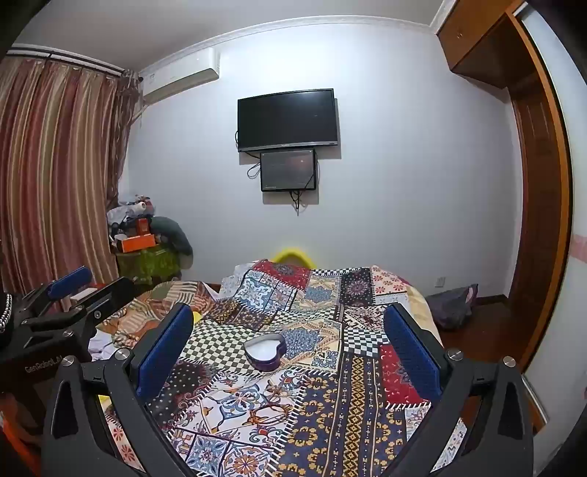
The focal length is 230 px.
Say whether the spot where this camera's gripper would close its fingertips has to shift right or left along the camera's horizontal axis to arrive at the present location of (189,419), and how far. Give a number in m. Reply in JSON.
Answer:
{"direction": "left", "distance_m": 0.162}

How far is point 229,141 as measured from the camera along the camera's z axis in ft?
5.39

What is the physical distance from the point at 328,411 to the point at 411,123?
5.824ft

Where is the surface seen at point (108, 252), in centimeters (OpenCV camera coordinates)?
(-153.7, 8.3, 151.2)

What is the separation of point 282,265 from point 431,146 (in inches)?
54.99

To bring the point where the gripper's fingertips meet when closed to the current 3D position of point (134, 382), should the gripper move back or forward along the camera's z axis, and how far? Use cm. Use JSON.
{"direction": "back", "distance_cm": 7.2}

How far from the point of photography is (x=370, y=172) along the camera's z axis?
148.0 cm

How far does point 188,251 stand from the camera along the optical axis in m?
1.88

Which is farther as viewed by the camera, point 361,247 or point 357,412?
point 361,247

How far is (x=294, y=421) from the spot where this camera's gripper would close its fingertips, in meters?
0.27

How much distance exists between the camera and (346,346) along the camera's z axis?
0.47 metres

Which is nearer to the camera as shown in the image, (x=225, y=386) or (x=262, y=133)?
(x=225, y=386)

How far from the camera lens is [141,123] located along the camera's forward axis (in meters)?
1.78

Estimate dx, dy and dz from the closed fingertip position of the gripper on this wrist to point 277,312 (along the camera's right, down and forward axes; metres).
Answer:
(-0.031, 0.208, 0.639)

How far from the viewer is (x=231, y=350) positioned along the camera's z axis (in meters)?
0.52

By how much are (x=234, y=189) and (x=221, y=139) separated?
44.0cm

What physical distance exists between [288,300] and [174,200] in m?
1.56

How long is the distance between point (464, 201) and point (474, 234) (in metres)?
0.29

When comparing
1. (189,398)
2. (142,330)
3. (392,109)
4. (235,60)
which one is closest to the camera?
(189,398)

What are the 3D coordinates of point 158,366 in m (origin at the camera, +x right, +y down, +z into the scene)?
(-0.053, 0.051, 0.073)

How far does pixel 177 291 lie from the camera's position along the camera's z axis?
1.21m

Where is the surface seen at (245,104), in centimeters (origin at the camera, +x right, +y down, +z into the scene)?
(-30.5, -105.2, 148.2)

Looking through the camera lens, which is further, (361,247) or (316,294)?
(361,247)

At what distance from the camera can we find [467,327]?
1.25 m

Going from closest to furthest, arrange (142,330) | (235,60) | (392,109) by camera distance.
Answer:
1. (142,330)
2. (392,109)
3. (235,60)

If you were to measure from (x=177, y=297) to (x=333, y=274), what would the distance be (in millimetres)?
870

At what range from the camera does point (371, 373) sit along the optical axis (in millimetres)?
387
